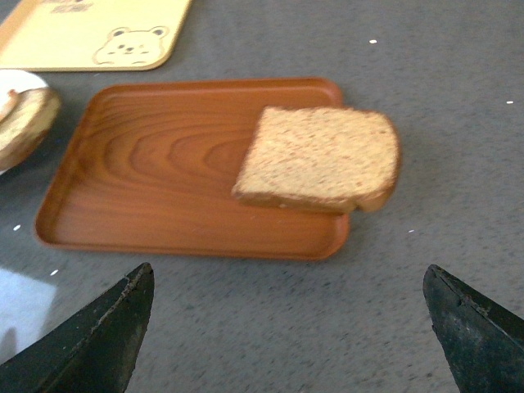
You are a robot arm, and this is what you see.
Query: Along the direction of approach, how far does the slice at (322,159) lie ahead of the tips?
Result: about 20.9 cm
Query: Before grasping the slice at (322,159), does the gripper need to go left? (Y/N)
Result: N
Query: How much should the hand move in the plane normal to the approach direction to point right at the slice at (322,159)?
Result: right by 4.8 cm and down by 5.0 cm
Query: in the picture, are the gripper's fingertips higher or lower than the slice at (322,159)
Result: lower
